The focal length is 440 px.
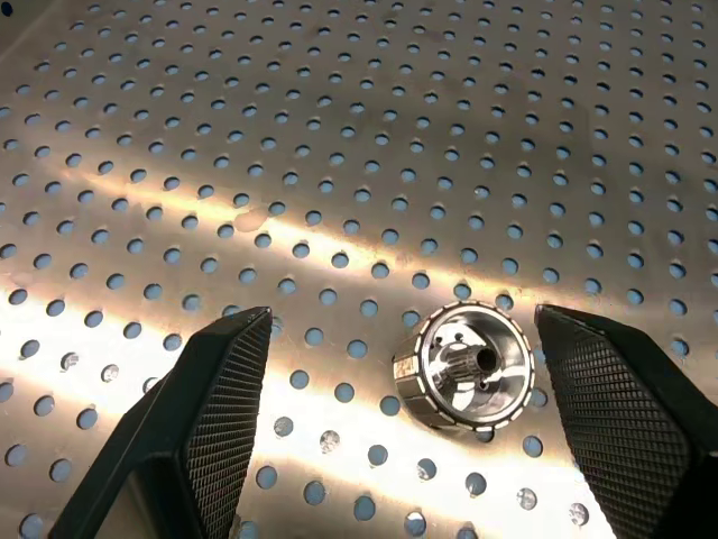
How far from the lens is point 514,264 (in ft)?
0.577

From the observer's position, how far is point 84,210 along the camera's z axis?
179mm

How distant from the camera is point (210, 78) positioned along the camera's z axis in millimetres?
214

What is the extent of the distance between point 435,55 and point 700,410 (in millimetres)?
207

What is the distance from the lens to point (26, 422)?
0.468 feet

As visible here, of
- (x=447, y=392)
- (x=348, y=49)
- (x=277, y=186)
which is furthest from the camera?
(x=348, y=49)

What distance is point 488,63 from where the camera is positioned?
0.223 metres

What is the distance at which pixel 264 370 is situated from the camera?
0.325 ft

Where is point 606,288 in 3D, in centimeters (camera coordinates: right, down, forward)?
(10.0, 0.8, 17.2)

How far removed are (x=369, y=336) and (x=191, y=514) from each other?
102mm

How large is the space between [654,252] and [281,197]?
155 mm

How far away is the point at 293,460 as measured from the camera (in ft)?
0.458

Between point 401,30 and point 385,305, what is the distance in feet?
0.507

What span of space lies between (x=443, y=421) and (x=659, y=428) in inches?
2.78

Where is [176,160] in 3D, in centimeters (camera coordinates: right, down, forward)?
(-7.6, -4.7, 19.2)

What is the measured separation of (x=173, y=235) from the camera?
175 millimetres

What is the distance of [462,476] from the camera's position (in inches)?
5.48

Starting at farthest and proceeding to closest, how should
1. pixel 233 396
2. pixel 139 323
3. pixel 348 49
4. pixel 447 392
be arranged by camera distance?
1. pixel 348 49
2. pixel 139 323
3. pixel 447 392
4. pixel 233 396

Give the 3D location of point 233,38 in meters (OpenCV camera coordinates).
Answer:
(-0.060, -0.118, 0.227)

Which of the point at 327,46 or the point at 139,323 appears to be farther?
the point at 327,46

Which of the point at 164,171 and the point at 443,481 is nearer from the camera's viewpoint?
the point at 443,481

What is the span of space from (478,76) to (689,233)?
117mm

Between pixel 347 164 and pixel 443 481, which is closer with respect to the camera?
pixel 443 481
